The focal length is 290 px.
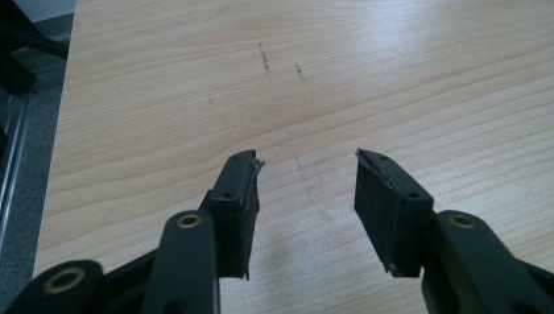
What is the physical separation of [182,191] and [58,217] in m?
0.072

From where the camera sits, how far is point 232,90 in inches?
7.70

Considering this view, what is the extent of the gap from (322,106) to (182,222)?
5.19 inches

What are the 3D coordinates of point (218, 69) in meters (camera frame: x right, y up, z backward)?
(-0.043, 0.064, -0.207)

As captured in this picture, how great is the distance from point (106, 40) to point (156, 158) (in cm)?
13.6

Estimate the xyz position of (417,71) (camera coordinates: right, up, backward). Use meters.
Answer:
(0.093, 0.056, -0.188)

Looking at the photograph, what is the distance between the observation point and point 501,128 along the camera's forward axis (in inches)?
6.35

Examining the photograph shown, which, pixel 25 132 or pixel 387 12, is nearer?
pixel 387 12

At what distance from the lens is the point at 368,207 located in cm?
9.3

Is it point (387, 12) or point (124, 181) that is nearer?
point (124, 181)

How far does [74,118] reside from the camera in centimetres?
19.7

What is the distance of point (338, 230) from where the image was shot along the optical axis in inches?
5.58

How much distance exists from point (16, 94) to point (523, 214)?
1504 mm

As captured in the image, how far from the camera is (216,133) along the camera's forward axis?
0.179 meters

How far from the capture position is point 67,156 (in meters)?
0.181

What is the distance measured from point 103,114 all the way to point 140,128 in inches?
1.33

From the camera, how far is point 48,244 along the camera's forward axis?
153 millimetres

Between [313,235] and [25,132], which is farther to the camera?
[25,132]

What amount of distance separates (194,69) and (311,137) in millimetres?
104

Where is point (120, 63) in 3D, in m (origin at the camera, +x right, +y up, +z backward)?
(-0.121, 0.072, -0.221)

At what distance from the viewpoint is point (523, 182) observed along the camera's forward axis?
14.5 centimetres

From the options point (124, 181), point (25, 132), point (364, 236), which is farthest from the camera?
point (25, 132)

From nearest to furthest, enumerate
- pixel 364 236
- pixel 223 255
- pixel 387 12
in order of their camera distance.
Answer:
1. pixel 223 255
2. pixel 364 236
3. pixel 387 12
